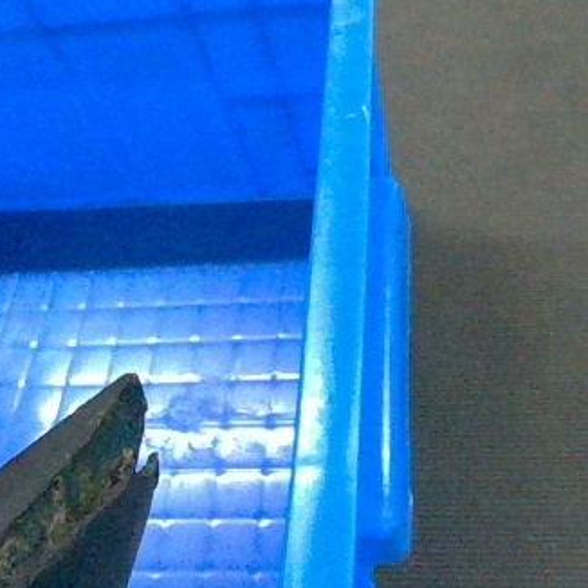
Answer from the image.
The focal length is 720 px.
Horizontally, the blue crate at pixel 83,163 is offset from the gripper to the left.
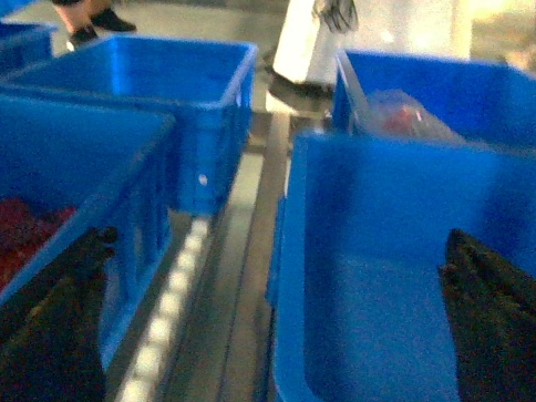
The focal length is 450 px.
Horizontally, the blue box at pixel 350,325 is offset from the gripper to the right.
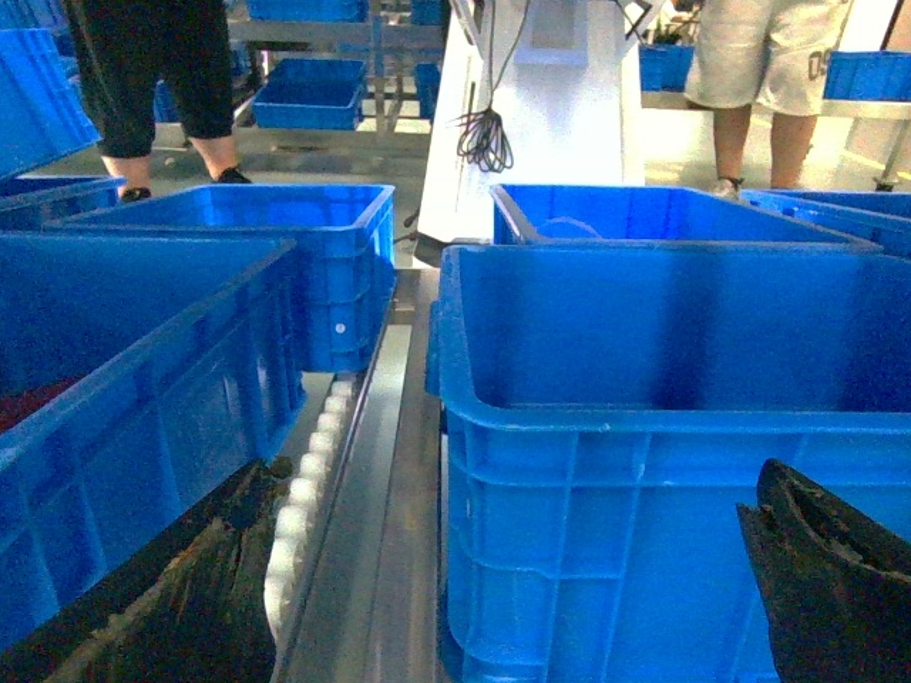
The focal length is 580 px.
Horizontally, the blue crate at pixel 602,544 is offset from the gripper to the right.
